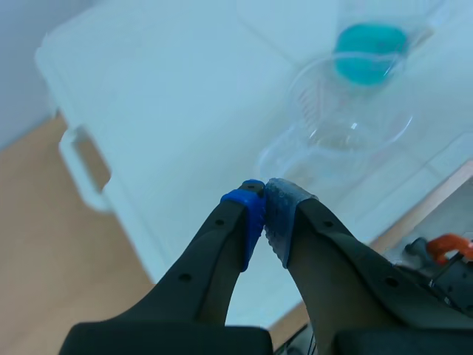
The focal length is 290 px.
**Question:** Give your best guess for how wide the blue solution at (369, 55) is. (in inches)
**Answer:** 2.7 inches

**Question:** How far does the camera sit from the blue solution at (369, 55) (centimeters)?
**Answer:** 30.4 centimeters

